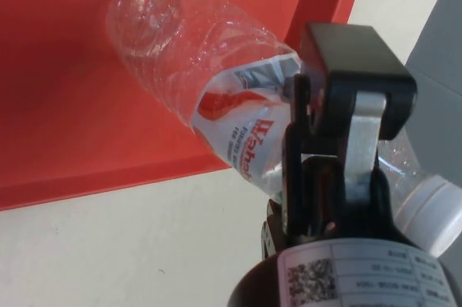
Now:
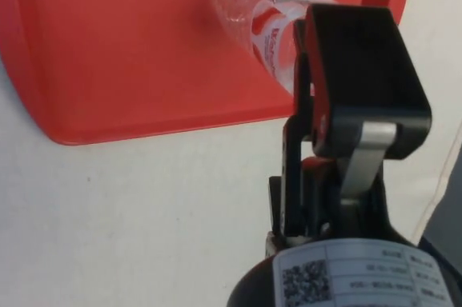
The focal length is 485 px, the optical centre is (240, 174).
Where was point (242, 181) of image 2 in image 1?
[109, 253]
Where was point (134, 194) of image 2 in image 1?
out of view
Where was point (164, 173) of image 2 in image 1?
out of view
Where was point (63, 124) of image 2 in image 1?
out of view
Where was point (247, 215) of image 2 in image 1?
[109, 294]
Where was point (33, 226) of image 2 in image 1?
out of view
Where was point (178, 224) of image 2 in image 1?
out of view
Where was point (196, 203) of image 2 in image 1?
[39, 290]
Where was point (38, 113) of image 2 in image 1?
out of view
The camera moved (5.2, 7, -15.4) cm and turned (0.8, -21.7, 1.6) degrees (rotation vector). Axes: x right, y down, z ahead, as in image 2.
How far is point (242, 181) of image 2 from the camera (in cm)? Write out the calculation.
In image 1: (109, 253)
Lens distortion: small
Corrected for the turn = (109, 253) rotated by (-0.8, 21.7, -1.6) degrees = (298, 259)
Shift in y = 259 − 181 = 78 px
Pixels from centre = 259 − 174 = 85 px
Depth = (focal length × move down − pixels from centre × move ahead) / shift = (485 × 7 − 85 × (-15.4)) / 78 = (3395 − (-1309)) / 78 = 4704 / 78 = 60.3 cm
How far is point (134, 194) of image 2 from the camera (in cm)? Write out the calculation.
In image 1: out of view, so can't triangulate
Depth by eye ≈ 55.5 cm
